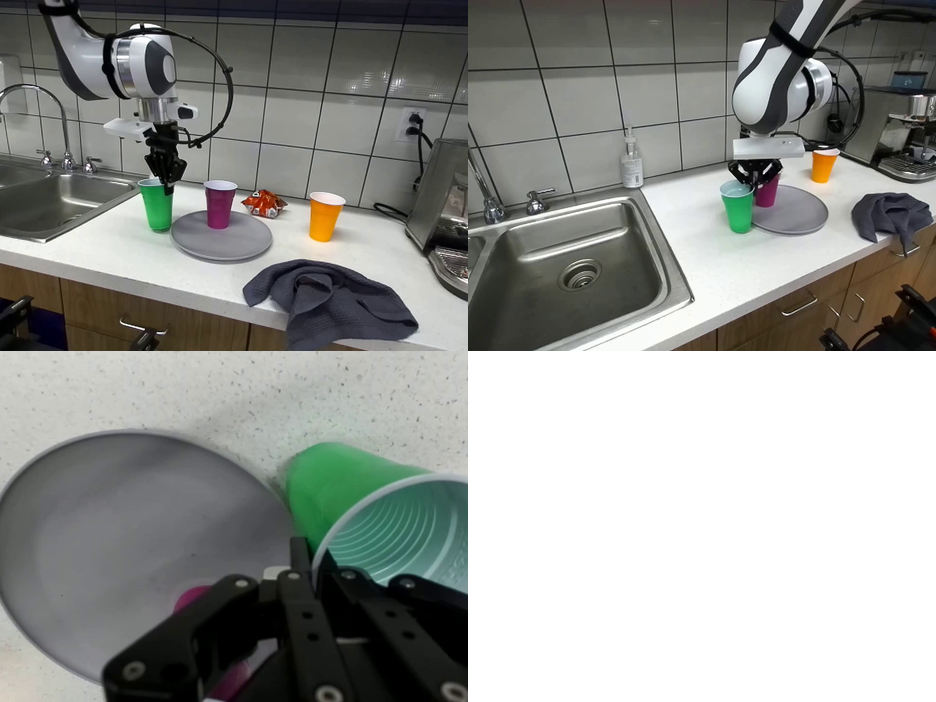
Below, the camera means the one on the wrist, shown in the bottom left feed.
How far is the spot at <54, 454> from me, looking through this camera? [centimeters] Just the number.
25.2
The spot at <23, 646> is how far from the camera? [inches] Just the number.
14.0
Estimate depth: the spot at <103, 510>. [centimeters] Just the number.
28.1
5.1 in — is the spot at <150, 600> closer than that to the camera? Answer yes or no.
No.
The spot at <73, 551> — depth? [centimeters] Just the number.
29.9
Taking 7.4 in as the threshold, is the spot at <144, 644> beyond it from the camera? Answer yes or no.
No.
